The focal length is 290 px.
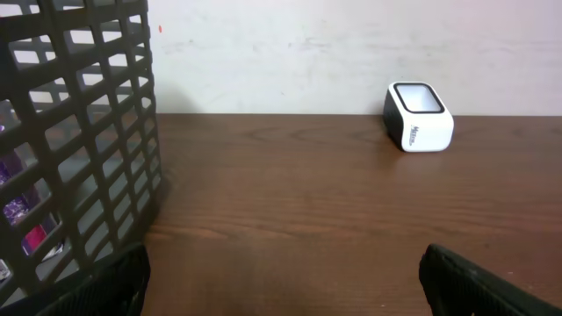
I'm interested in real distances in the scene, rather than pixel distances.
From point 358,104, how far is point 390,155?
16.5 centimetres

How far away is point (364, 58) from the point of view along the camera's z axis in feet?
1.790

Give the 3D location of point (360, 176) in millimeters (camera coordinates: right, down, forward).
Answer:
(115, 27, 424)

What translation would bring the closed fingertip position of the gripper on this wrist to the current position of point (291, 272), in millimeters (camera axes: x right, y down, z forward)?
(9, 79, 187)

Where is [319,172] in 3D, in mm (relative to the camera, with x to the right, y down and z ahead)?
(55, 20, 432)

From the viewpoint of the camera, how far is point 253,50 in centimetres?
52.4

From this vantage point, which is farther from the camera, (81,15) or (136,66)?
(136,66)

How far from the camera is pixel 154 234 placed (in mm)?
322

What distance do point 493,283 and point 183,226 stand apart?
1.041ft

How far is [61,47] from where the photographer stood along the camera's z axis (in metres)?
0.159

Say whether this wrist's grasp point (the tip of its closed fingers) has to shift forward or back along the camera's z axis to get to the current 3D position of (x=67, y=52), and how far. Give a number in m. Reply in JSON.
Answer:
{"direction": "forward", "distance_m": 0.067}

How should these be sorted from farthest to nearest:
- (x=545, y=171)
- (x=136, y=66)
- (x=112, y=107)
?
(x=545, y=171)
(x=136, y=66)
(x=112, y=107)

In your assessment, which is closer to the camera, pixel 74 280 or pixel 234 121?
pixel 74 280

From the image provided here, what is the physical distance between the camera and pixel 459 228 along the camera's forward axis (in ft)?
1.098

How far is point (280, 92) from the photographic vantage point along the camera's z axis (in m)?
0.572

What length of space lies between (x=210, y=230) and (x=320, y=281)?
13.6cm

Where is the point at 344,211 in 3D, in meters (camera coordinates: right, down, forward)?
(0.078, 0.066, 0.359)

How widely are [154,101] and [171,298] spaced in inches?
7.58

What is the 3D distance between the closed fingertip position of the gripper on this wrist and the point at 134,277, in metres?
0.047

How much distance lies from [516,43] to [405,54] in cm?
22.6

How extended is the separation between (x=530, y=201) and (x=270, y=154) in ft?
1.225

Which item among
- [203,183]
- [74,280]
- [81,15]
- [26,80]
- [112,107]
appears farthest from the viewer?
[203,183]

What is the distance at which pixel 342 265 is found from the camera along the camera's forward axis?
0.951ft

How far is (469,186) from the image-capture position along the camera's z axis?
1.331ft

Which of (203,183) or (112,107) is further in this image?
(203,183)

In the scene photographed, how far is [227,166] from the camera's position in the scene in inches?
17.44

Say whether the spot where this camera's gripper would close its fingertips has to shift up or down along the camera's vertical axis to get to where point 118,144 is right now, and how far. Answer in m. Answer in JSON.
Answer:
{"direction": "up", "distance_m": 0.046}
